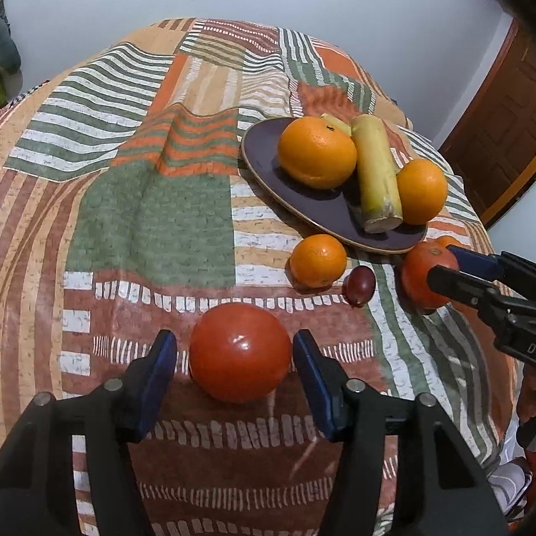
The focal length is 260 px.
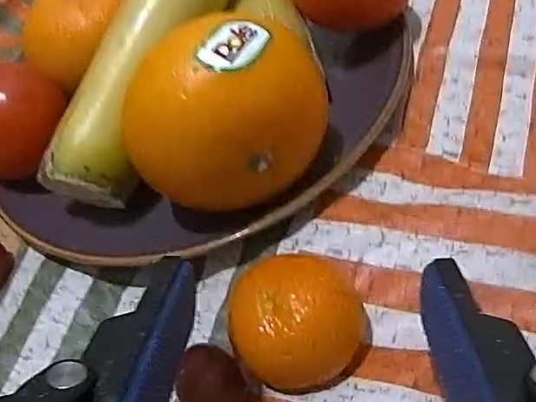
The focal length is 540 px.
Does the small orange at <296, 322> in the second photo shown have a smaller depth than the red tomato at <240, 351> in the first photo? Nope.
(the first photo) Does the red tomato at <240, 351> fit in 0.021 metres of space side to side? Nope.
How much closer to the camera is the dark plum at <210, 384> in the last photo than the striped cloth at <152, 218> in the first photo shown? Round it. 0.03 metres.
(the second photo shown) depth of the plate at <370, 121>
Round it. 0.18 metres.
